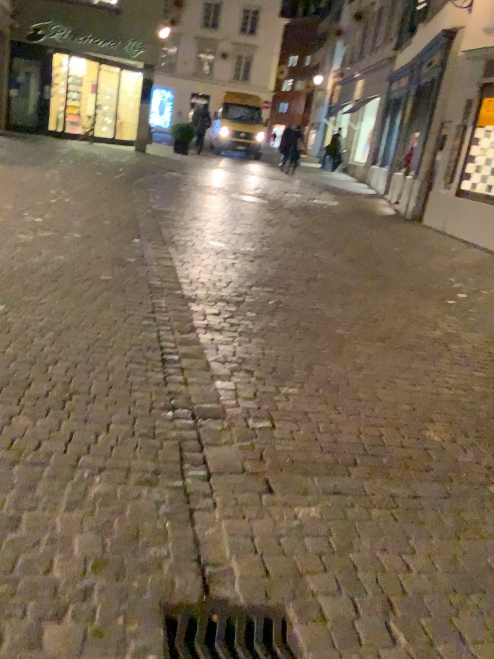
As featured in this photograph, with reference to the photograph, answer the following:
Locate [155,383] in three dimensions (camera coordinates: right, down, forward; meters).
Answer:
(-0.48, 0.28, 3.43)

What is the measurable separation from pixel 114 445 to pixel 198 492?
447mm

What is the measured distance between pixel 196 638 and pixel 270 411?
5.25 feet

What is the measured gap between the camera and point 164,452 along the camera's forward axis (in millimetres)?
2756

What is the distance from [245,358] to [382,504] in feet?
5.21

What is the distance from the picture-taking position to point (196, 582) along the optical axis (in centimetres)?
201

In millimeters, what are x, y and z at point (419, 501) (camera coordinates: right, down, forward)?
(704, 704, 2695)

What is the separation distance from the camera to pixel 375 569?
2208mm

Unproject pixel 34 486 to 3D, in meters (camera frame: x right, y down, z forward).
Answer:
(-0.76, 0.56, 2.31)

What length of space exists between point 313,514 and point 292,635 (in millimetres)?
635

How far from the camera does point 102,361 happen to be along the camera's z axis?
11.7 ft

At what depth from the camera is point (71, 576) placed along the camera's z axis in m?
1.91

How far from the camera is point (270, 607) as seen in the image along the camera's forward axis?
197 cm

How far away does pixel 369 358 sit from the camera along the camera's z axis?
14.5 ft

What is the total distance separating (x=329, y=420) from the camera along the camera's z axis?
3.34m

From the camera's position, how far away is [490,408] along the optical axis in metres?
3.87
